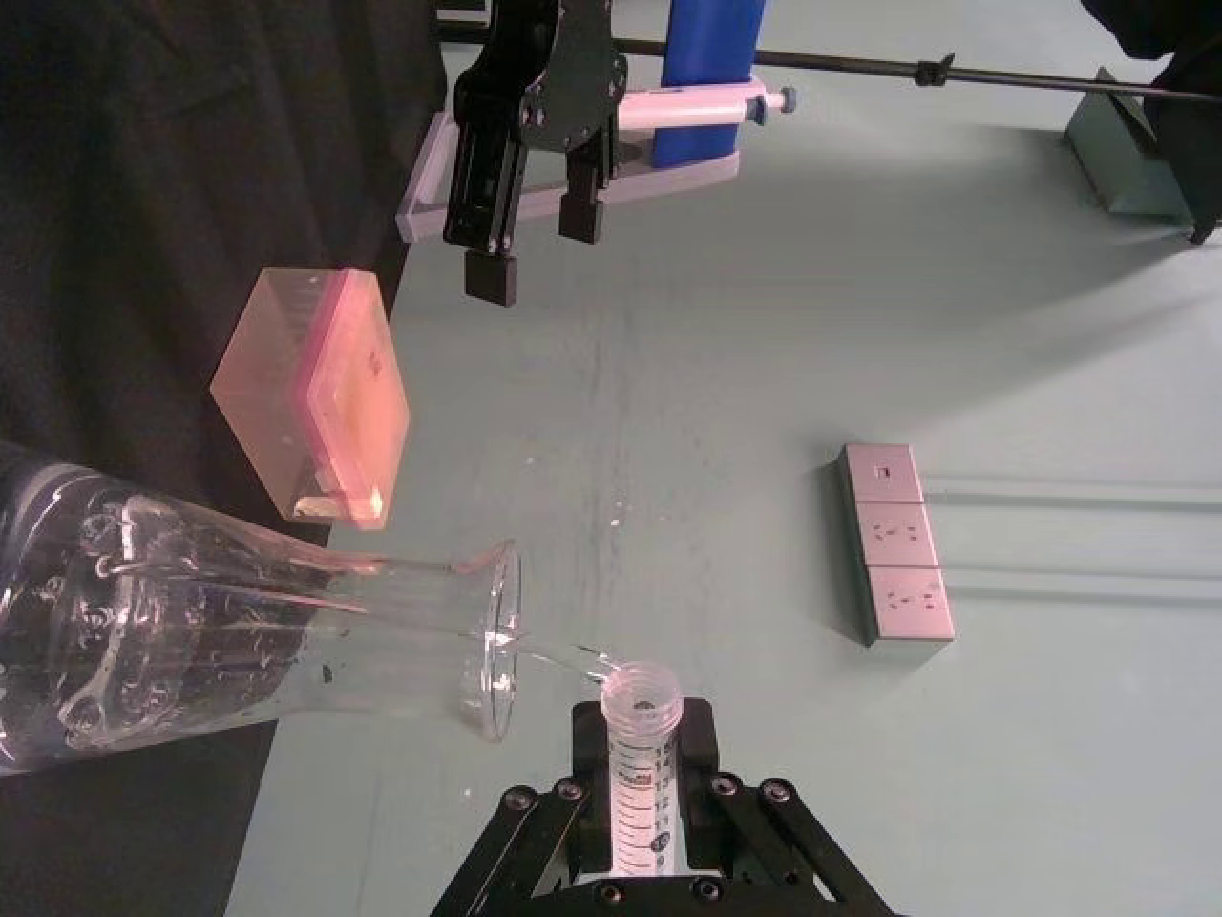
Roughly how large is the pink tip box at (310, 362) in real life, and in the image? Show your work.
Real size: about 13.0 cm
Edge pixels: (310, 270), (310, 520)
Size in the image = 520 - 270 = 250 px
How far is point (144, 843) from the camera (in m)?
0.303
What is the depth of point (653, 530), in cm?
88.2
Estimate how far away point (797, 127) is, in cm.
131.8
